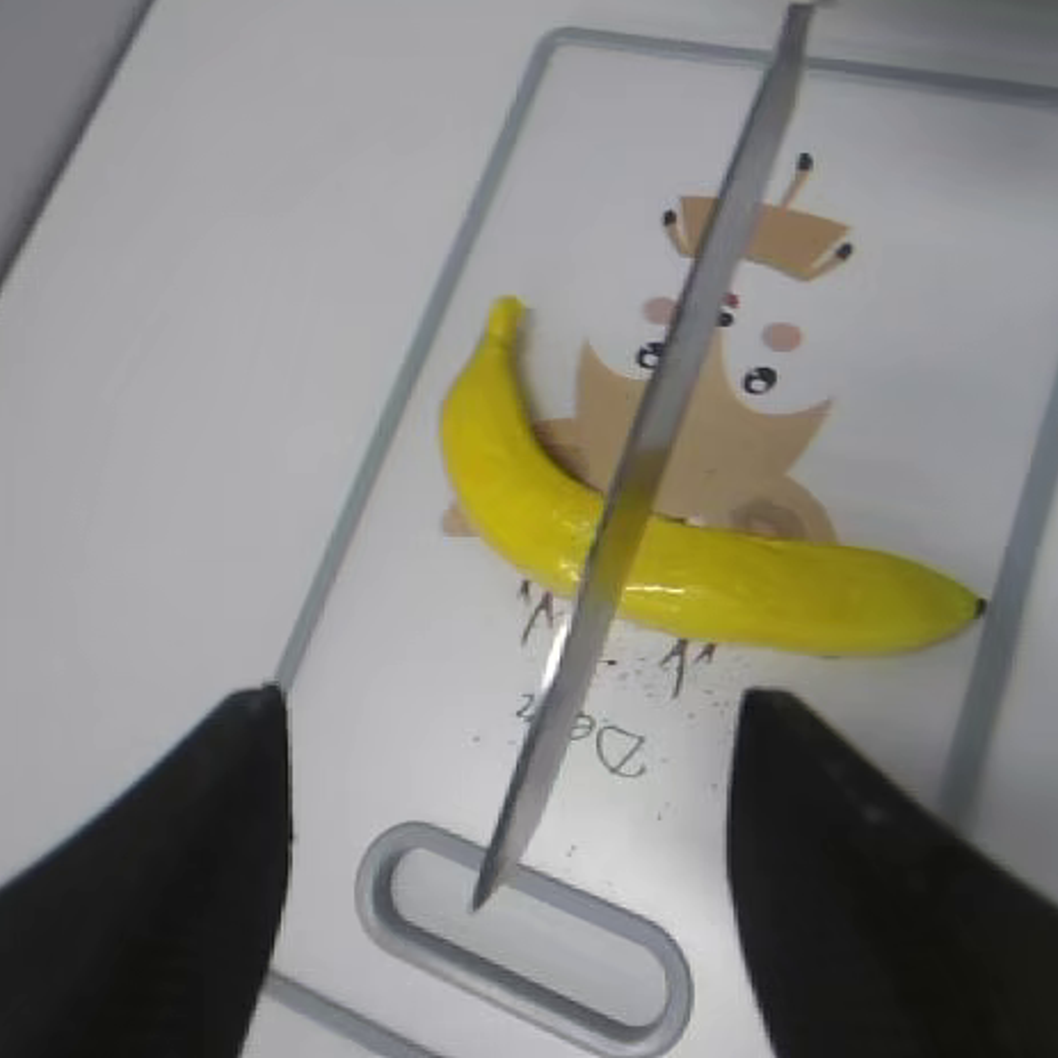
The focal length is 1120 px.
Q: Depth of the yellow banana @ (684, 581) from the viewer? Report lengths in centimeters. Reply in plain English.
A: The yellow banana @ (684, 581) has a depth from the camera of 34.2 cm.
